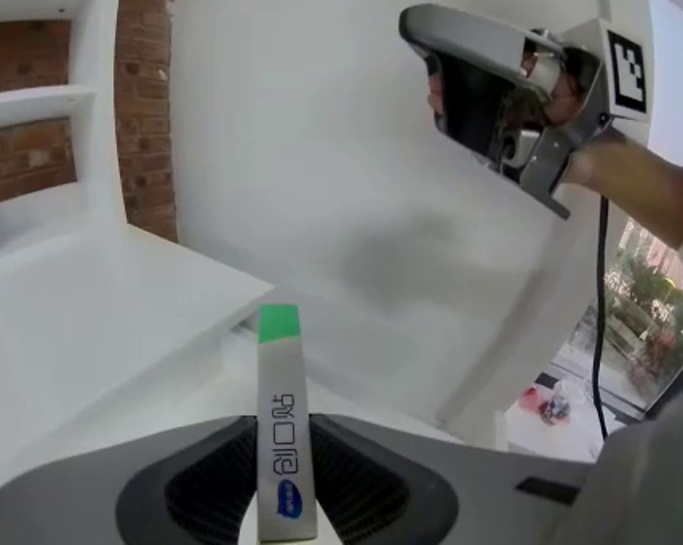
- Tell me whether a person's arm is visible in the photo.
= Yes, an arm reaches in from the right side, with its hand in a gripper-like device.
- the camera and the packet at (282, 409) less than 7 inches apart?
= yes
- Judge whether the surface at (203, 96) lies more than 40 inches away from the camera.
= no
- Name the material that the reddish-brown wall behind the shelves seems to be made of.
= Brick
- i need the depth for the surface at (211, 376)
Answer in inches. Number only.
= 9.9
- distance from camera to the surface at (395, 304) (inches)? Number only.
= 23.8
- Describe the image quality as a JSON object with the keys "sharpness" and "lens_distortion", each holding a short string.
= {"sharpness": "somewhat soft", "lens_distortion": "noticeable wide-angle distortion"}
